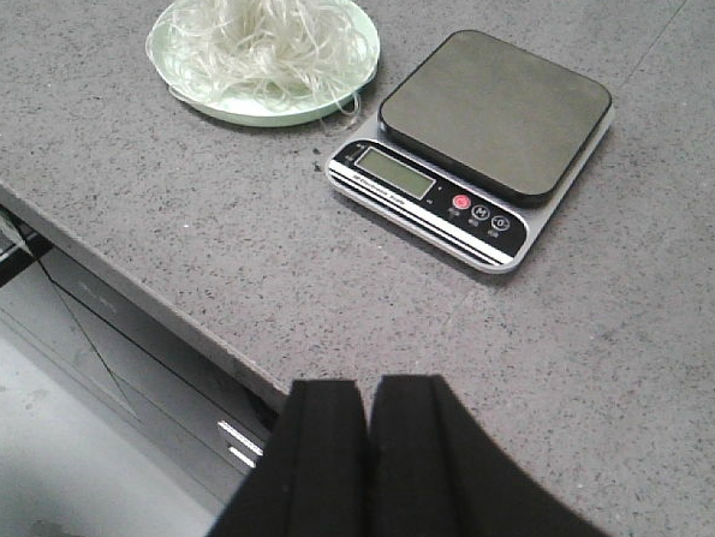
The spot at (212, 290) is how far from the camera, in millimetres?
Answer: 366 mm
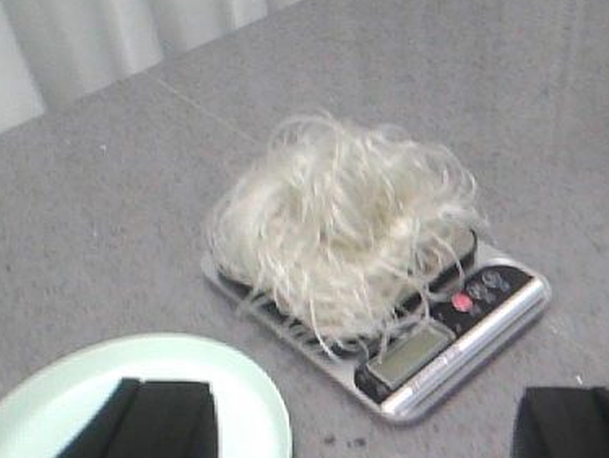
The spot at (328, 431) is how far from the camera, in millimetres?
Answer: 456 mm
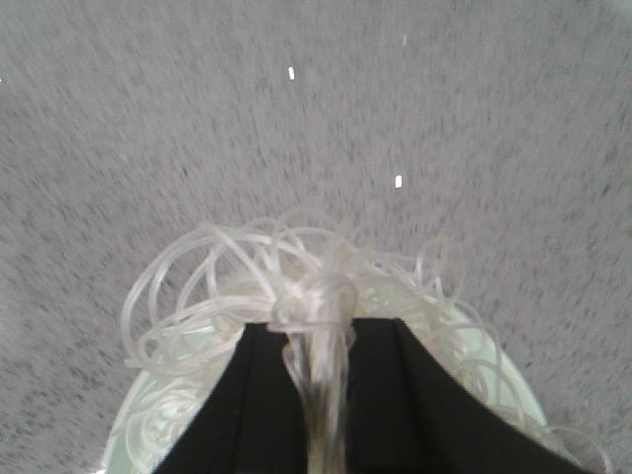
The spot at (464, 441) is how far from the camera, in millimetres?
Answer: 73 mm
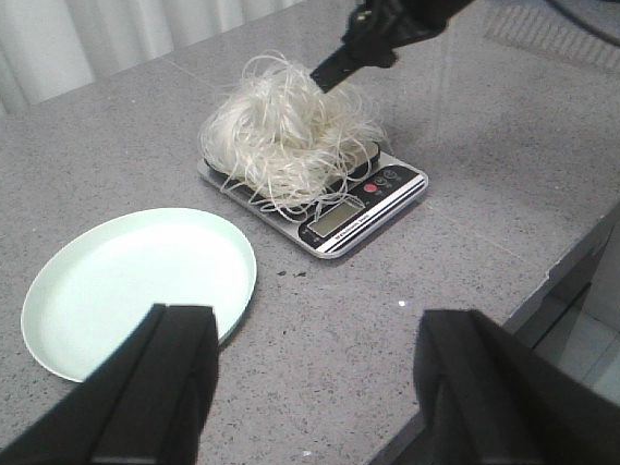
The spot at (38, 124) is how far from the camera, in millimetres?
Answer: 683 mm
